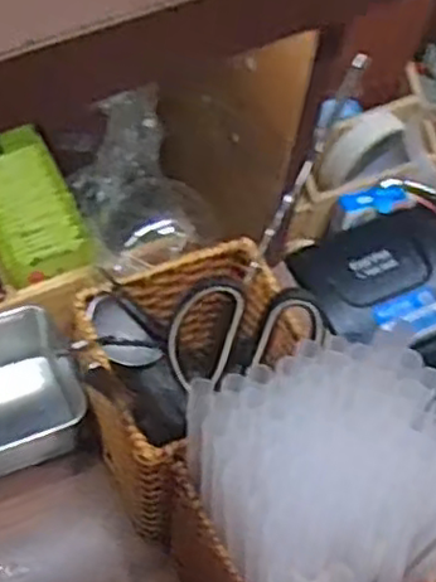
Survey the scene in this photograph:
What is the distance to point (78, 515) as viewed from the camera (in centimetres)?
55.1

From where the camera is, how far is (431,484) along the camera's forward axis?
364mm

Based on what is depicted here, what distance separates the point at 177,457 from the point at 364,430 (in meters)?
0.110

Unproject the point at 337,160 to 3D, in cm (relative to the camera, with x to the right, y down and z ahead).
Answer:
(10.5, -11.4, 77.9)

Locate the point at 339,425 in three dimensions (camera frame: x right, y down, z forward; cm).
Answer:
(5.6, 6.3, 37.7)

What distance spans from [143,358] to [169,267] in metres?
0.060

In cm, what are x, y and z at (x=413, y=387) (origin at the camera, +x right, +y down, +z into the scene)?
(9.2, 4.7, 39.1)

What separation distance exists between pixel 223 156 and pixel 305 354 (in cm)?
20.1

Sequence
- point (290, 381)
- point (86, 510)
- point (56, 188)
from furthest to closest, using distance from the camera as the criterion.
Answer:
point (56, 188) → point (86, 510) → point (290, 381)

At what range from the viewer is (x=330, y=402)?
38.3 cm

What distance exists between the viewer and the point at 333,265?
612 millimetres

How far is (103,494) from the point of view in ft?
1.852

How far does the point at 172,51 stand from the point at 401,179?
0.300m

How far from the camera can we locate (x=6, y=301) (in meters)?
0.579

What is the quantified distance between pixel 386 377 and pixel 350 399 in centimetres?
2.1

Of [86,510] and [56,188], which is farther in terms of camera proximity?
[56,188]

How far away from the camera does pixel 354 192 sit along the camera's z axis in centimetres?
77.5

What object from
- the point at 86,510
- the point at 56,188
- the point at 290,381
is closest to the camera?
the point at 290,381

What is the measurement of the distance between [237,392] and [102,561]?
0.221 metres

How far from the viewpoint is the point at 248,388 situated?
1.260 feet

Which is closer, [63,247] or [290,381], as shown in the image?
[290,381]

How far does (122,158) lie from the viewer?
58.7 centimetres
